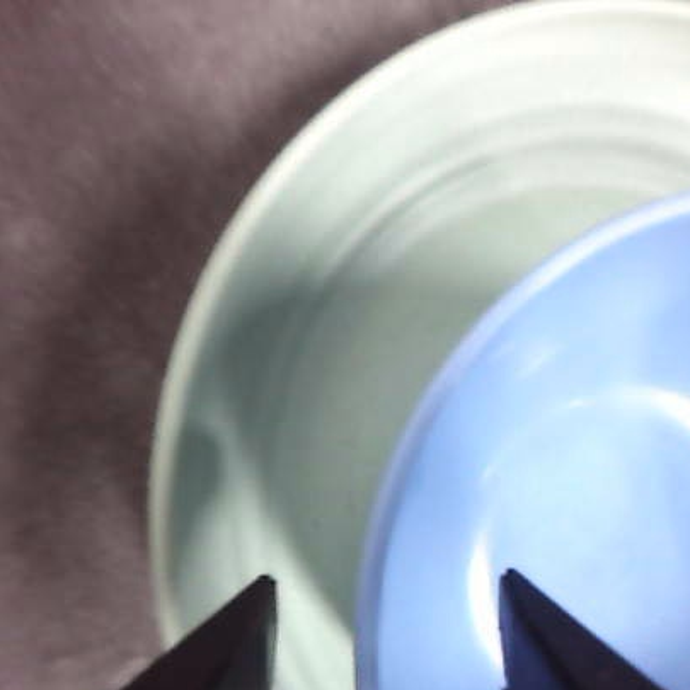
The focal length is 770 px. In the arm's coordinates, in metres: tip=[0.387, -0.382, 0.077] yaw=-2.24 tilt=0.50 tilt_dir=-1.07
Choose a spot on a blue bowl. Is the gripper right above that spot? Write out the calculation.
Blue bowl: pixel (675, 433)
Going straight down, the gripper lands at: (384, 588)
Offset right in the image ≈ 0.075 m
Offset up in the image ≈ 0.030 m
Image right, in the arm's axes = (cos(yaw), sin(yaw)) = (cos(-2.24), sin(-2.24)) = (-0.620, -0.784)
Image up, in the arm's axes = (-sin(yaw), cos(yaw)) = (0.784, -0.620)
Move = offset right · image right + offset up · image up = 0.075 · (-0.620, -0.784) + 0.030 · (0.784, -0.620) = (-0.023, -0.077) m
New position = tip + move = (0.387, -0.382) + (-0.023, -0.077) = (0.364, -0.459) m
Length of the move = √((-0.023)² + (-0.077)²) = 0.080 m
Lined up (within 0.02 m)? 0.080 ≥ 0.02, so no
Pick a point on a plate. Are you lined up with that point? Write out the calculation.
Plate: pixel (535, 120)
Going straight down, the gripper lands at: (384, 588)
Offset right in the image ≈ 0.038 m
Offset up in the image ≈ 0.096 m
Image right, in the arm's axes = (cos(yaw), sin(yaw)) = (cos(-2.24), sin(-2.24)) = (-0.620, -0.784)
Image up, in the arm's axes = (-sin(yaw), cos(yaw)) = (0.784, -0.620)
Move = offset right · image right + offset up · image up = 0.038 · (-0.620, -0.784) + 0.096 · (0.784, -0.620) = (0.052, -0.089) m
New position = tip + move = (0.387, -0.382) + (0.052, -0.089) = (0.439, -0.471) m
Length of the move = √(0.052² + (-0.089)²) = 0.103 m
Lined up (within 0.02 m)? 0.103 ≥ 0.02, so no
